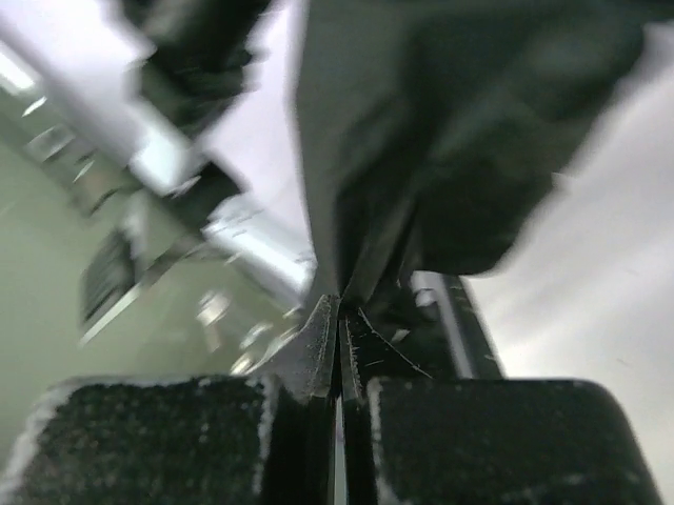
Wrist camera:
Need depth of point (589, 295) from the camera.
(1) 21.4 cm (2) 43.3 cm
2
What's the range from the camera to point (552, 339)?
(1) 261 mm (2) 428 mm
2
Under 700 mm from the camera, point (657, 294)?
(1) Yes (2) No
1
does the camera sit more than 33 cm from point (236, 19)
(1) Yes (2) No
2
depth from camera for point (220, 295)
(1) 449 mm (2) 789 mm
2
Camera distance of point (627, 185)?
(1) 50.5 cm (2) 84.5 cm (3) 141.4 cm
1
